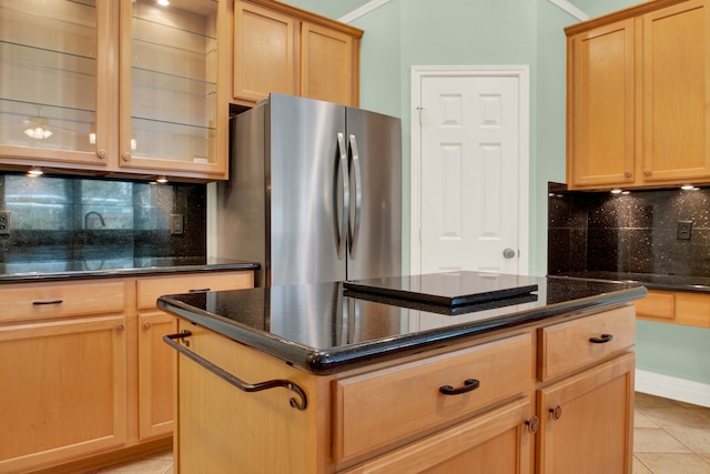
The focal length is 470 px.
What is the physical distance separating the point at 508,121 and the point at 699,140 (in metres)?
1.05

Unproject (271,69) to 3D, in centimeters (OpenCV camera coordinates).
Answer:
(-52, -103, 288)

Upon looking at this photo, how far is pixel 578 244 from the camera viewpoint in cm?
336

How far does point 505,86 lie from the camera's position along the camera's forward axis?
2941 millimetres

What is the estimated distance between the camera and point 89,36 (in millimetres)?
2344

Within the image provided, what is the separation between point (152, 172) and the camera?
2457mm

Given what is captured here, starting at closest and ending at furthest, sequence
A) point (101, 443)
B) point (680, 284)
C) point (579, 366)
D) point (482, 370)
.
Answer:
point (482, 370)
point (579, 366)
point (101, 443)
point (680, 284)

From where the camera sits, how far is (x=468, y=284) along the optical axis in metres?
1.32

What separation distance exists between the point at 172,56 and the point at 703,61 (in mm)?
3035

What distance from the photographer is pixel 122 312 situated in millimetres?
2070

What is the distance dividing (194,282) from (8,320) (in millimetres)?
733

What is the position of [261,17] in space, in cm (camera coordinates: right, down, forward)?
(-57, -133, 282)

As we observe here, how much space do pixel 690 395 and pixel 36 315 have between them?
143 inches

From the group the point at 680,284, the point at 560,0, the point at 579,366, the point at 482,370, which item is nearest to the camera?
the point at 482,370

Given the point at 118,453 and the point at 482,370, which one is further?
the point at 118,453

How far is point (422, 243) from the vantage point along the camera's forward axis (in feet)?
9.92

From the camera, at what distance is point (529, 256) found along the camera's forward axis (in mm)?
2914

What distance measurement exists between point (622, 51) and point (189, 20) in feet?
8.73

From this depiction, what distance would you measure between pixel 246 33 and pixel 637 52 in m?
2.39

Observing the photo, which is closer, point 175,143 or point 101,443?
point 101,443

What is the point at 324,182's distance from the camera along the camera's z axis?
2.64 m

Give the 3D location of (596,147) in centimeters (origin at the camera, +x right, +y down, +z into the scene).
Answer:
(159, -59, 307)

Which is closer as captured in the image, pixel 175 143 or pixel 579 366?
pixel 579 366
